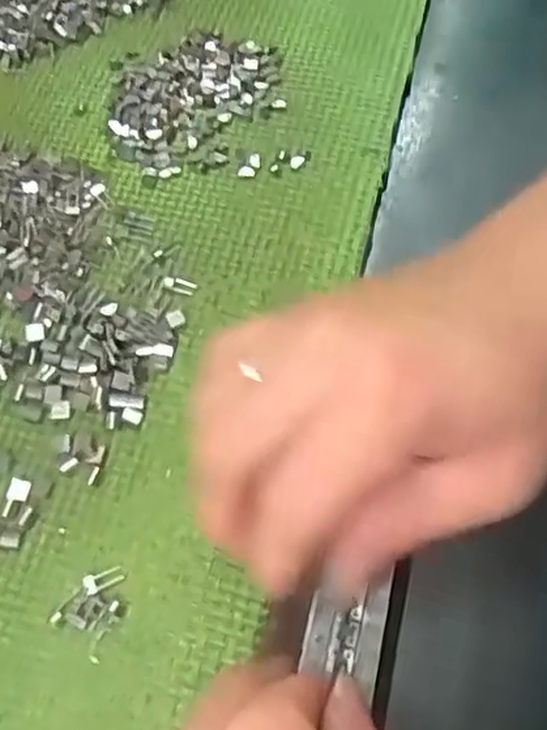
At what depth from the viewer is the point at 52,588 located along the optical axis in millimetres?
256

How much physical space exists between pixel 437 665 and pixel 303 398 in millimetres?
105

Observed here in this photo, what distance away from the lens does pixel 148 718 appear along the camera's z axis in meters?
0.24

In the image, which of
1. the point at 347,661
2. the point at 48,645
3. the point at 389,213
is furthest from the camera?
the point at 389,213

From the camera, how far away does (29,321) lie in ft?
0.96

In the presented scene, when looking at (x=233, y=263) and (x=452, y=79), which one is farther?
(x=452, y=79)

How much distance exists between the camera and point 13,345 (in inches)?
11.34

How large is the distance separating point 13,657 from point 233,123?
21.5cm

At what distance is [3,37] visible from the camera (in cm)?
35.4

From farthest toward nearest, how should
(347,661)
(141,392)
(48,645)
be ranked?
(141,392) → (48,645) → (347,661)

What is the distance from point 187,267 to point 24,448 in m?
0.09

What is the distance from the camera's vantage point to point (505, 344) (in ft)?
0.63

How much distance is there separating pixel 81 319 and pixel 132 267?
0.03 m

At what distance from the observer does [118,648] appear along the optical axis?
248 mm

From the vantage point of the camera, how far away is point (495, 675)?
0.795ft

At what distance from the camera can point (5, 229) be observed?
0.31 metres

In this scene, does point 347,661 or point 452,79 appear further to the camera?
point 452,79

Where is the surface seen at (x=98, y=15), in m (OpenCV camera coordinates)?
(-0.086, -0.170, 0.360)

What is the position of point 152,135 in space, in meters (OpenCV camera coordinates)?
(-0.052, -0.099, 0.324)

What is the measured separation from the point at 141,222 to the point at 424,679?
191 millimetres

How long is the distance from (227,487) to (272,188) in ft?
0.49

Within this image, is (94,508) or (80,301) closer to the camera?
(94,508)

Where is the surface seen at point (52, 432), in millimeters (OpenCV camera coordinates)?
(-76, 23, 274)
